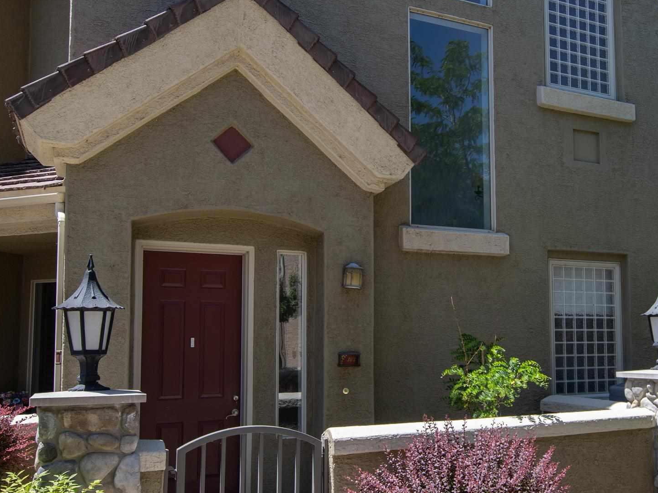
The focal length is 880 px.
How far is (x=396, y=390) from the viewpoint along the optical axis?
9.66 meters

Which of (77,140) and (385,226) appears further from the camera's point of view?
(385,226)

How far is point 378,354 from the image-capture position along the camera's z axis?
958cm

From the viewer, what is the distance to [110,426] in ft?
20.0

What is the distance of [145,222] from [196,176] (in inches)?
27.0

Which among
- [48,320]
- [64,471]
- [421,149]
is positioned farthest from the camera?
[48,320]

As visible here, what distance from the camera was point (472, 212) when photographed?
10553 mm

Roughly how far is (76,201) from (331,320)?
2.67 metres

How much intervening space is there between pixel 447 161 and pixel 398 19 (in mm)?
1781

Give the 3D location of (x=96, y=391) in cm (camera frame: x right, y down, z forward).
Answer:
(-155, 97, 619)

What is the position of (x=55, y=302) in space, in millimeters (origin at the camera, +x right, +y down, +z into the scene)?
(-2708, 547, 9204)

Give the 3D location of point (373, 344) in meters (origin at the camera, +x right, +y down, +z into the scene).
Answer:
(0.48, 1.02, 9.30)

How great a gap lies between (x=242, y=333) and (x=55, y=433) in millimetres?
3219

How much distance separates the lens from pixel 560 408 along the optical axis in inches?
392

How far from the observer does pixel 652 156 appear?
38.6 ft

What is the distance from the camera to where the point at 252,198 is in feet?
27.8

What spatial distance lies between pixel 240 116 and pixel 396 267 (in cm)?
254

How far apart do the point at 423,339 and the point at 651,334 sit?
2743mm

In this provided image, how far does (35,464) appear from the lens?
6336mm

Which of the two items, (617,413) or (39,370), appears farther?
(39,370)

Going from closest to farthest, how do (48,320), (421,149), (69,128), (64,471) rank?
(64,471), (69,128), (421,149), (48,320)

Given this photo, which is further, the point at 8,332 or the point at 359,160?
the point at 8,332

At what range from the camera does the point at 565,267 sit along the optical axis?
1121 centimetres
